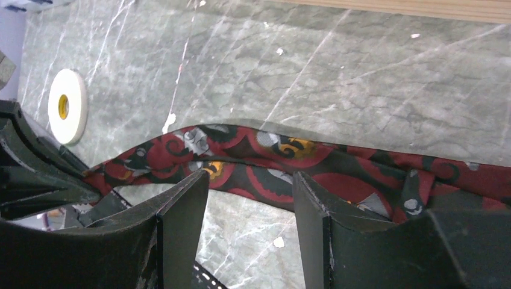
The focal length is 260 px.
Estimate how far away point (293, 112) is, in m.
0.212
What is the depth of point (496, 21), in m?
0.144
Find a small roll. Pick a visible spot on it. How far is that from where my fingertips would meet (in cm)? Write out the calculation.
Where the fingertips would meet: pixel (250, 176), depth ≈ 14.9 cm
Small roll: pixel (68, 96), depth ≈ 41.3 cm
Ahead = object depth − fingertip depth = 41.3 − 14.9 = 26.4 cm
Right of the fingertips ≈ -30.1 cm
Down from the fingertips ≈ -9.4 cm
Total distance = √(ahead² + right² + down²) = √(26.4² + (-30.1)² + (-9.4)²) = 41.1 cm
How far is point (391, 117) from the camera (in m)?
0.174
